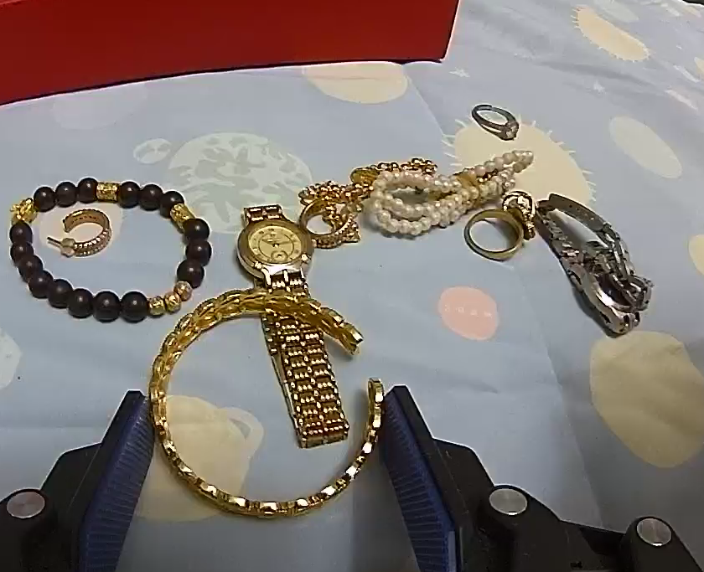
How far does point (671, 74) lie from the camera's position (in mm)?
320

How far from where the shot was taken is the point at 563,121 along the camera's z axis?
23.7 centimetres

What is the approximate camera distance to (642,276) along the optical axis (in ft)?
0.591

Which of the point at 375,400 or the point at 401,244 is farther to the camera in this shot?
the point at 401,244

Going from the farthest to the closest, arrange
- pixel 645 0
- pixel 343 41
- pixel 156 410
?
1. pixel 645 0
2. pixel 343 41
3. pixel 156 410

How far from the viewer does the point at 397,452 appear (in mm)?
109

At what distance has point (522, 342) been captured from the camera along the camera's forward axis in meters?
0.152

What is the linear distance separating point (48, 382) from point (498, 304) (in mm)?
134

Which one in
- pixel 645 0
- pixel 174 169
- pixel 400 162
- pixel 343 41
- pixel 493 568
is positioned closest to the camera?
pixel 493 568

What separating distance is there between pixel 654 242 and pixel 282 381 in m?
0.165

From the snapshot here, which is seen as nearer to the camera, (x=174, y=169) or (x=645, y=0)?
(x=174, y=169)

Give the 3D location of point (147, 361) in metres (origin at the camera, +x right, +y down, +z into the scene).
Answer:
(-0.053, 0.020, 0.128)

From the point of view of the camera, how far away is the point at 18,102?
18.7 cm

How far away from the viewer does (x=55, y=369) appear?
121mm

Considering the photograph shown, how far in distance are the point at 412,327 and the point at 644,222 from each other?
5.06 inches

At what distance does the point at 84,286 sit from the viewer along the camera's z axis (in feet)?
0.454

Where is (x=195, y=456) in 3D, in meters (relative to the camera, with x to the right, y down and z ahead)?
(-0.036, 0.041, 0.116)

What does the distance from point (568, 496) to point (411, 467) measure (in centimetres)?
5.9

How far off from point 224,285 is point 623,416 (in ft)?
0.422

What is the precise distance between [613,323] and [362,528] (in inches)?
4.13

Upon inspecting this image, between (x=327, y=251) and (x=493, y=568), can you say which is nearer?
(x=493, y=568)

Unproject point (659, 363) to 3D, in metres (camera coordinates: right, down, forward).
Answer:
(0.107, 0.027, 0.156)

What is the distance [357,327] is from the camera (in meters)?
0.146
